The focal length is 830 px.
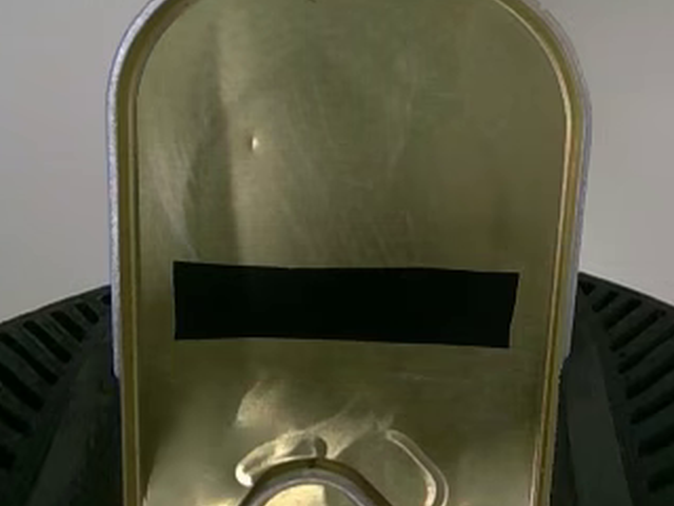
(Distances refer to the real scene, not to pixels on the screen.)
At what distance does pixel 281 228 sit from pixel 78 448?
3.2cm

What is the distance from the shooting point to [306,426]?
10.1cm

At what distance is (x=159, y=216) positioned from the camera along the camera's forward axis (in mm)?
98

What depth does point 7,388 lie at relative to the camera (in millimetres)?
97

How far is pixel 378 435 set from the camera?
0.100 m

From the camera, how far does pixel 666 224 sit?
25.0 centimetres

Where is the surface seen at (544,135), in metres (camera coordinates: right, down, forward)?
(0.024, -0.014, 0.095)

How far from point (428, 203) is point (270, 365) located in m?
0.027

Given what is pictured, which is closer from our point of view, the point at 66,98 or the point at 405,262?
the point at 405,262

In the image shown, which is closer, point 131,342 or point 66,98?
point 131,342

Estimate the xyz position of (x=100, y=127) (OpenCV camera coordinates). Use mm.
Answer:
(-68, -36, 245)

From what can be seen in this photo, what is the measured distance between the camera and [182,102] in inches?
3.76

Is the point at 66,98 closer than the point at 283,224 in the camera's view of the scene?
No

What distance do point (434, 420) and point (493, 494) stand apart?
0.012 metres

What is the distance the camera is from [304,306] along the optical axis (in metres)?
0.099

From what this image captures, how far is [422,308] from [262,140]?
0.089 feet

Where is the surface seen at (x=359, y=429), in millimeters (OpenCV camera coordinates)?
(3, 21, 100)

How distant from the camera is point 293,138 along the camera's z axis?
96mm

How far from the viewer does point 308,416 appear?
10.0 centimetres

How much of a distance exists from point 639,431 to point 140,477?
0.058 m
